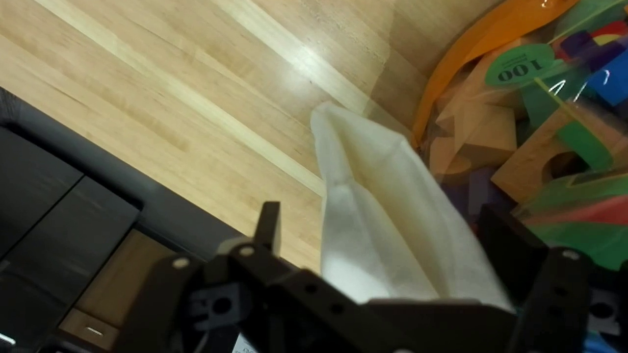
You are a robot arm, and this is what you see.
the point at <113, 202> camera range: 232.1cm
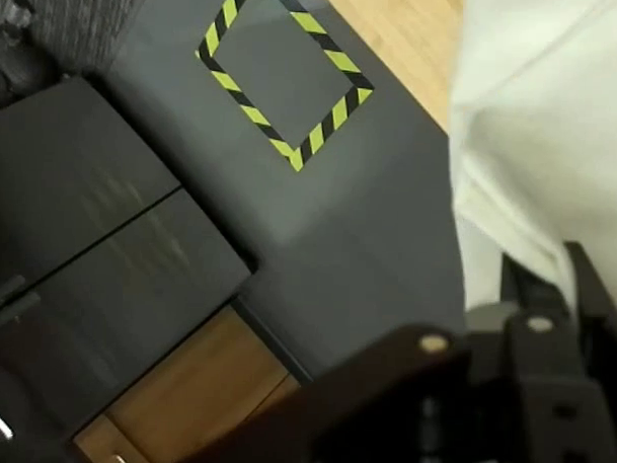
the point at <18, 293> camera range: 226.1cm
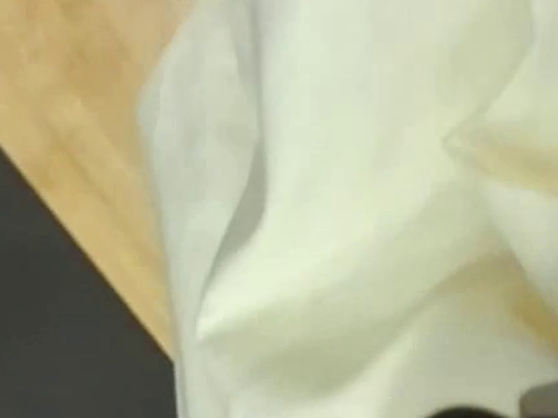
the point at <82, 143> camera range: 61.7cm
